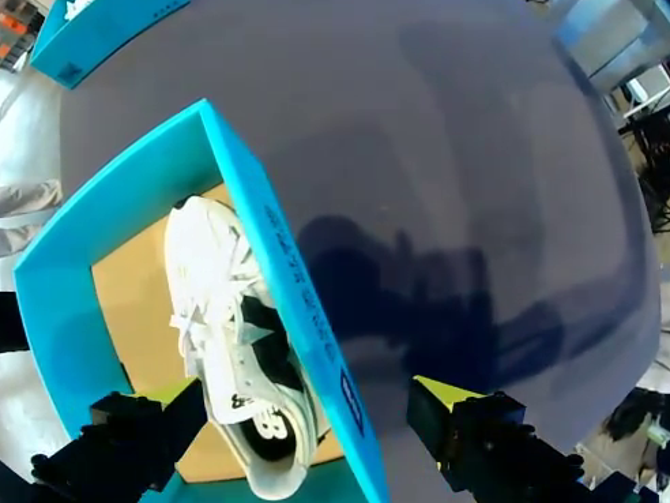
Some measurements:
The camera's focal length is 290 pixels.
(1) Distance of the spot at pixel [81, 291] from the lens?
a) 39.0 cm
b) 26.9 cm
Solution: b)
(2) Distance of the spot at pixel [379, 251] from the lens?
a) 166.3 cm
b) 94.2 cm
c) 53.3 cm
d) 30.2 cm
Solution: d)
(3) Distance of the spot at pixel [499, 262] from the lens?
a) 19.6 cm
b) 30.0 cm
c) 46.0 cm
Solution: b)
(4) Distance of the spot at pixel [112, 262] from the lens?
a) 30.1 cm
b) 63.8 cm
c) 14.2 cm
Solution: a)
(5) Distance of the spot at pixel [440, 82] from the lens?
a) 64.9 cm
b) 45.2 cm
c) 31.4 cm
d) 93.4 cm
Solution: c)
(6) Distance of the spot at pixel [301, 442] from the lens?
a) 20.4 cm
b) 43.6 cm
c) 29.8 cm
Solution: a)
